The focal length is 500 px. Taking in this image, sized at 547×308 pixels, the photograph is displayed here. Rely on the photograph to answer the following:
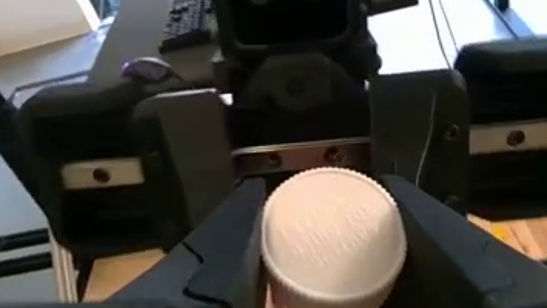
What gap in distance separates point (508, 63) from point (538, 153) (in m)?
0.030

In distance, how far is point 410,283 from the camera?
8.4 centimetres

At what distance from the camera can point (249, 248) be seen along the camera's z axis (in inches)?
2.96

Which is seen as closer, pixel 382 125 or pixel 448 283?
pixel 448 283

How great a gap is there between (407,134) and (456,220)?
0.194ft

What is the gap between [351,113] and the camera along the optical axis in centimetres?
15.8

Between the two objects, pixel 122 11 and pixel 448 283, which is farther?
pixel 122 11

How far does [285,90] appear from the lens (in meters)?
0.161

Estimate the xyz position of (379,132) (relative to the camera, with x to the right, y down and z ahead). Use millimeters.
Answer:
(30, -6, 140)

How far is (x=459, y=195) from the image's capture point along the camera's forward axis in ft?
0.463

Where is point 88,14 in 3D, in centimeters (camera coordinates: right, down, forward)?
(-128.0, -96.8, 339.9)

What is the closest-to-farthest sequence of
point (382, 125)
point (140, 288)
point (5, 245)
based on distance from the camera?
point (140, 288) → point (382, 125) → point (5, 245)

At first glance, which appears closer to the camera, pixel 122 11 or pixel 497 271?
pixel 497 271

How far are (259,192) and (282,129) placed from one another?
67mm

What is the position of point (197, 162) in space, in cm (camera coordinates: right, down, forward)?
(-2.3, 0.2, 15.4)

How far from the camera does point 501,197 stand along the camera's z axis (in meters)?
0.165

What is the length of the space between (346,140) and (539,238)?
1.875 feet

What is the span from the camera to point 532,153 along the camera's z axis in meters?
0.159

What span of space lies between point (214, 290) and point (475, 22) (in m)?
2.833

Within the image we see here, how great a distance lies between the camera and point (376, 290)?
8.3 cm

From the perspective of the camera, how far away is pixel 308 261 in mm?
85

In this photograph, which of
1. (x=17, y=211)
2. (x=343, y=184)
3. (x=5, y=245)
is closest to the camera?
(x=343, y=184)
